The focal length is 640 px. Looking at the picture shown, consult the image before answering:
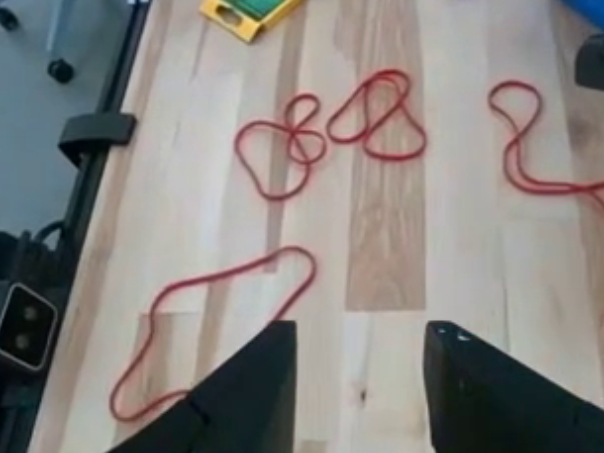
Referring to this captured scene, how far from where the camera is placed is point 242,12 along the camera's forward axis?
0.513 m

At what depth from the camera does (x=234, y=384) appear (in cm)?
7.7

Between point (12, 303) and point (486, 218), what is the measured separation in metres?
0.282

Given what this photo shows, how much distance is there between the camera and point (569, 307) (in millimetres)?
344

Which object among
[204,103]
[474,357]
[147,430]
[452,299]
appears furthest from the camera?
[204,103]

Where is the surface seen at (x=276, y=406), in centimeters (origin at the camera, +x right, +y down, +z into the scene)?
(-0.3, 2.1, 7.5)

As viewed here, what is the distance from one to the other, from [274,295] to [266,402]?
31.7 cm

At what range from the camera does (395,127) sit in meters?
0.431

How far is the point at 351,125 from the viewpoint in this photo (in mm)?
441

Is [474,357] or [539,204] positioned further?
[539,204]

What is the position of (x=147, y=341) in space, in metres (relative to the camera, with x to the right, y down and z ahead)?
(-0.095, 0.070, 0.391)

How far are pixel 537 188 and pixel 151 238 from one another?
0.816 ft

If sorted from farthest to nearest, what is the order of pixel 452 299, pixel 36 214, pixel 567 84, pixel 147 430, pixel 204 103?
pixel 36 214
pixel 204 103
pixel 567 84
pixel 452 299
pixel 147 430

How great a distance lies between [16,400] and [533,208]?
0.332 metres

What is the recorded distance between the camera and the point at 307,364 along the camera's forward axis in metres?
0.362

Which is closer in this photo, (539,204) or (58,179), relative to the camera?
(539,204)

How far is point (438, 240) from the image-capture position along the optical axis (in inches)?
15.05

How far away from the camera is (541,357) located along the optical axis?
0.335 m

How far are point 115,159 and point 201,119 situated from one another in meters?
0.070

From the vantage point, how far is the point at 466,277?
0.367m

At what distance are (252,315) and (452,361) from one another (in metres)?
0.305

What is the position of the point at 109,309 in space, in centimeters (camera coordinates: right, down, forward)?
(-12.4, 5.4, 41.1)

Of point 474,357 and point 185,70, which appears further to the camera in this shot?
point 185,70
